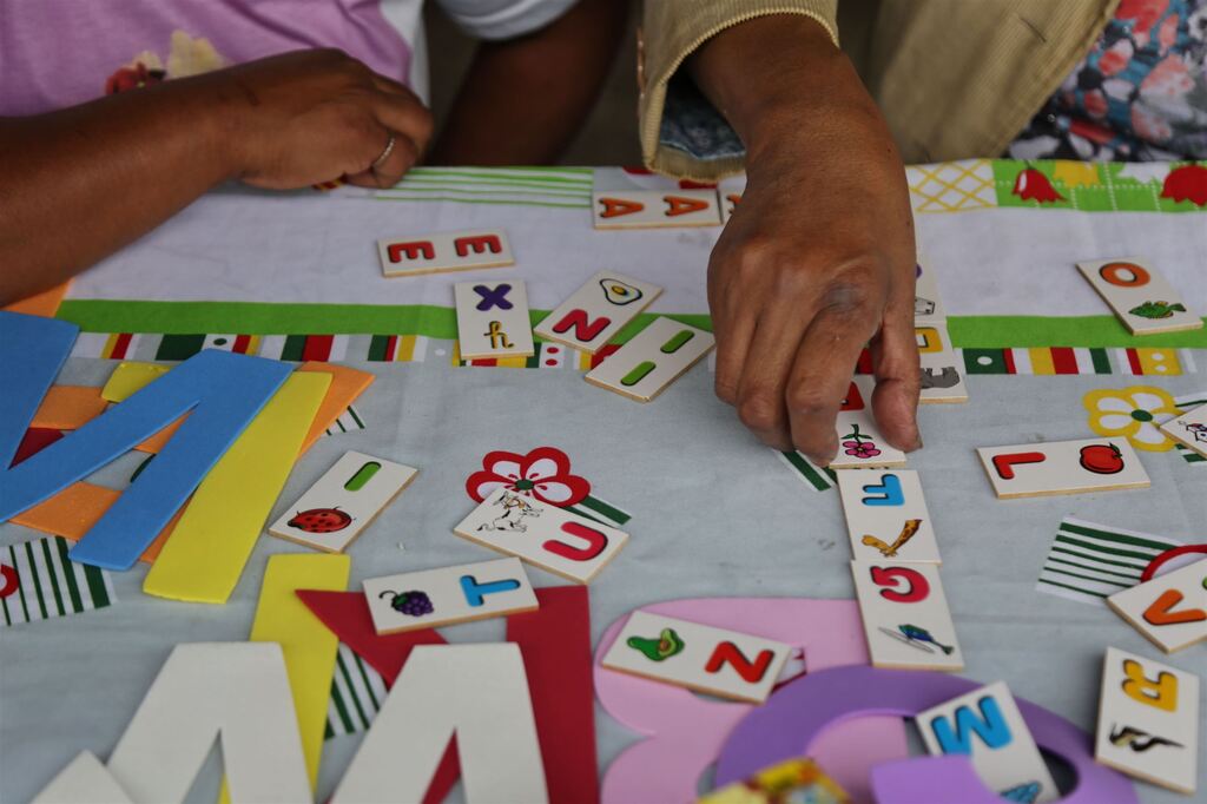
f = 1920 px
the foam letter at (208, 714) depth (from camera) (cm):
86
